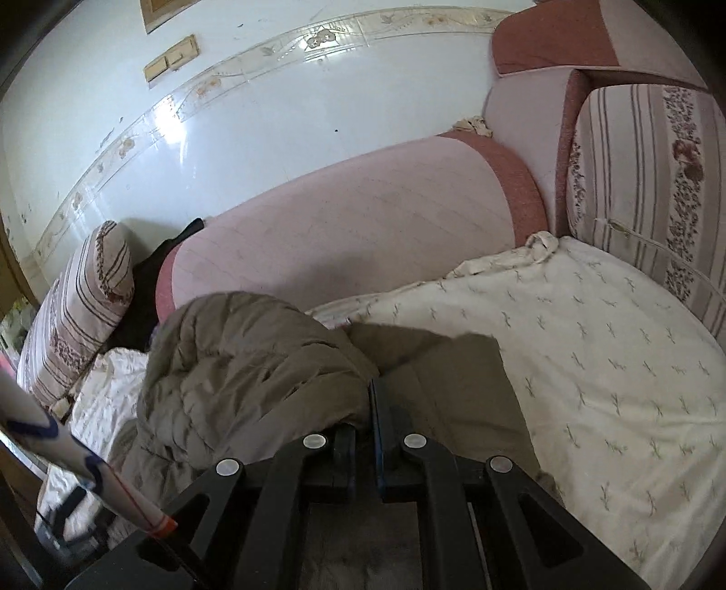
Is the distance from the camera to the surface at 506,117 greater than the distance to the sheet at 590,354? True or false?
true

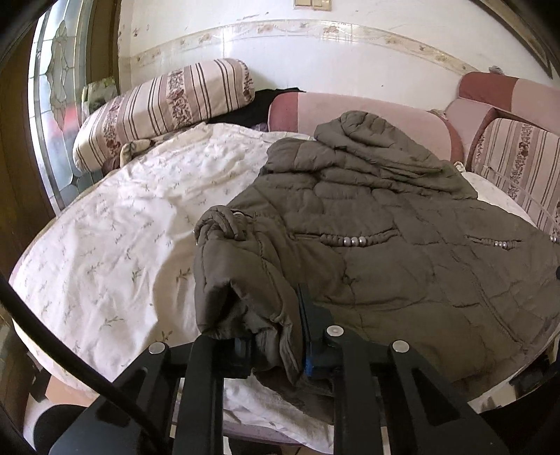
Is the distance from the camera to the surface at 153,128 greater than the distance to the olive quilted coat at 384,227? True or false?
true

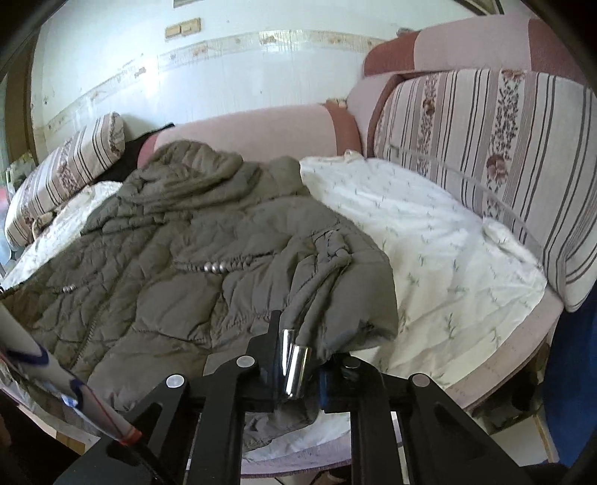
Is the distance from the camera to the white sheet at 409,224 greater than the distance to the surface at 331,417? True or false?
true

